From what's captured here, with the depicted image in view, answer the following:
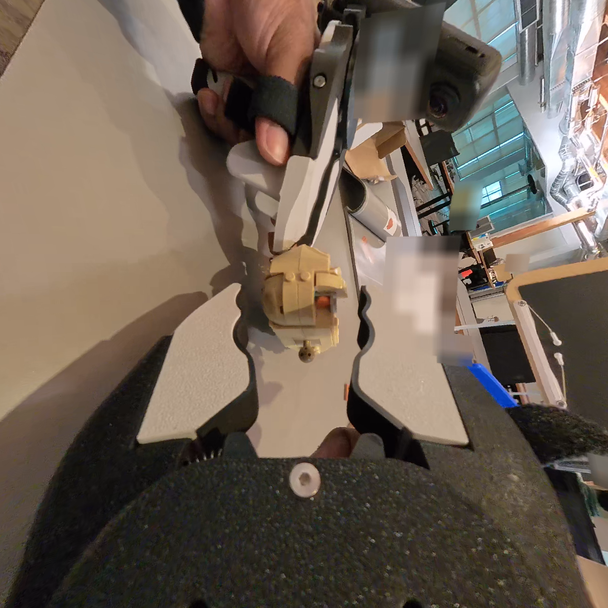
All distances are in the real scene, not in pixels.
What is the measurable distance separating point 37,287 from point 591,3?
22.006 feet

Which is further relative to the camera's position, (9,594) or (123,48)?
(123,48)

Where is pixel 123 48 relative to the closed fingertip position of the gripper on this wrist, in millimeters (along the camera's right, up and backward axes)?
(-119, 159, -24)

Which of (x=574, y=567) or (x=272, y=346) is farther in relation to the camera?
(x=272, y=346)

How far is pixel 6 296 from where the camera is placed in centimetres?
9.9

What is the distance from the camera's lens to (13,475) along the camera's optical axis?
0.09 meters

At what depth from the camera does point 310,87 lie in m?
0.14

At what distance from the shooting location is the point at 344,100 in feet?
0.53

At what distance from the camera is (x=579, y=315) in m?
0.48

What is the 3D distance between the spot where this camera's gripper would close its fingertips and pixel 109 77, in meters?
0.17

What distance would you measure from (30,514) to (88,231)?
11.5 cm

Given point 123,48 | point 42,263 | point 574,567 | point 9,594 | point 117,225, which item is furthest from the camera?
point 123,48

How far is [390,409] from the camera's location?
6.7 centimetres

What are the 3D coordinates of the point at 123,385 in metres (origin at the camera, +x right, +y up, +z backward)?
(-0.051, -0.023, -0.072)

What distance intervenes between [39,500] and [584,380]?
0.68 m

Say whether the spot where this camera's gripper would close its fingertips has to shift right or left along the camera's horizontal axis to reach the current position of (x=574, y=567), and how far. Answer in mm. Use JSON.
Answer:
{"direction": "right", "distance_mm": 46}

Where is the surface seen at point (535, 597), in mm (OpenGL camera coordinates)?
(34, -43, -37)

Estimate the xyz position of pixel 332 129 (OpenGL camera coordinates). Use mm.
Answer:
(17, 108, -157)

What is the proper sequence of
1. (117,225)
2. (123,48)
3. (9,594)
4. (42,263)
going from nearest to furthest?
(9,594)
(42,263)
(117,225)
(123,48)

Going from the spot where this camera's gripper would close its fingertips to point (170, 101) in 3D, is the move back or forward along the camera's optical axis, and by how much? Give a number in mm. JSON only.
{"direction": "forward", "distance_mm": 42}

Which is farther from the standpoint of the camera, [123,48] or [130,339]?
[123,48]

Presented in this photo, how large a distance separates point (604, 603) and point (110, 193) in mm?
2188

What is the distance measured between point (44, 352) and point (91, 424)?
0.07 meters

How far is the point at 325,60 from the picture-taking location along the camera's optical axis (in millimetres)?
133

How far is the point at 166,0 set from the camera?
21.1cm

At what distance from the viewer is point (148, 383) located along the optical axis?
2.85 inches

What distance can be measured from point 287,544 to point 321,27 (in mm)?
262
